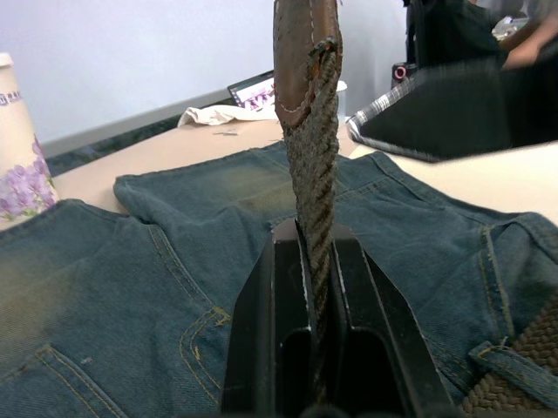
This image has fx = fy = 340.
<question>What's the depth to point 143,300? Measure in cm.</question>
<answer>24.0 centimeters.</answer>
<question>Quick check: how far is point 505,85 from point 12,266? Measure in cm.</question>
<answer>36.7 centimeters.</answer>
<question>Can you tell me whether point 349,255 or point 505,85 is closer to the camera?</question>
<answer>Point 349,255.</answer>
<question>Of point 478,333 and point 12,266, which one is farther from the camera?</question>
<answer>Point 12,266.</answer>
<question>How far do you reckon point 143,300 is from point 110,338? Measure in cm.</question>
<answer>3.3 centimeters.</answer>
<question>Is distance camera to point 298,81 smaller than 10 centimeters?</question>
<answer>Yes.</answer>
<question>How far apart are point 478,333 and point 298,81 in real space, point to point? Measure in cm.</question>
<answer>17.4 centimeters.</answer>
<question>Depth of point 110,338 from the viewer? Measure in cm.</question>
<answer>21.5 centimeters.</answer>
